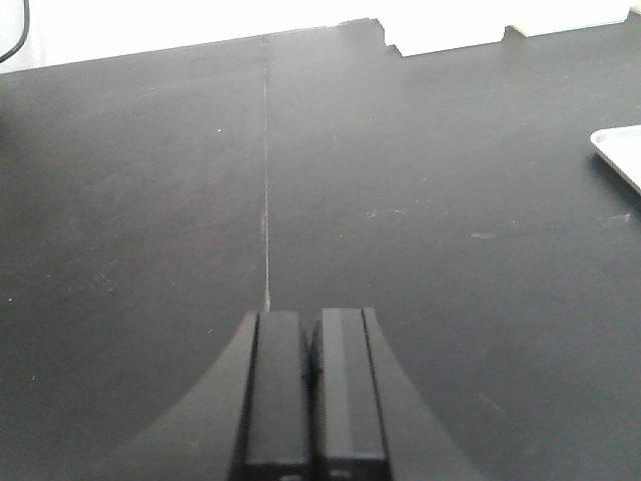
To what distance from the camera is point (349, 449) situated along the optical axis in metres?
0.074

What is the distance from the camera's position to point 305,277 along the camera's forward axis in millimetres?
326

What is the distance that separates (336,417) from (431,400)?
7.05 inches

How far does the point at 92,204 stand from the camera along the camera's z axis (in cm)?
43.5

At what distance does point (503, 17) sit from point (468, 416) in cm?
53.2

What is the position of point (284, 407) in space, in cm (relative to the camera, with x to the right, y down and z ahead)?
(-0.4, 3.2, 8.5)

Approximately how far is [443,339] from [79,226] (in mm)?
302

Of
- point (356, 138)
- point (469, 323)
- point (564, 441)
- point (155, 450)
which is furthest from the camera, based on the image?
point (356, 138)

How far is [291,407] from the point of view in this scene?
8.5 cm

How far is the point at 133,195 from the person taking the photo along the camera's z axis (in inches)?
17.31

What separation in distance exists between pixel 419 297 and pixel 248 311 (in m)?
0.105

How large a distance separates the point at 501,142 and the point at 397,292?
0.203 m

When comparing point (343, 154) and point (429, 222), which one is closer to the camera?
point (429, 222)

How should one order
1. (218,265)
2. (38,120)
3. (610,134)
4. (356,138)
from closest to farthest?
(218,265) → (610,134) → (356,138) → (38,120)

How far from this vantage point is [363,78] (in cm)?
59.6

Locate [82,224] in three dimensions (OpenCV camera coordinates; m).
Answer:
(-0.188, 0.005, 0.411)

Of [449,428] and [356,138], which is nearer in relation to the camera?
[449,428]

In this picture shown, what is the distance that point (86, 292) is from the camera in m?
0.341

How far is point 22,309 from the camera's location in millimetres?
335

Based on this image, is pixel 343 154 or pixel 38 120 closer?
pixel 343 154

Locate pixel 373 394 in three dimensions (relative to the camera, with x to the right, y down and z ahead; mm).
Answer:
(11, 31, 86)

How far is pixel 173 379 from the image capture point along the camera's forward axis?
27.2 cm

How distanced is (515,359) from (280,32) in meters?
0.685
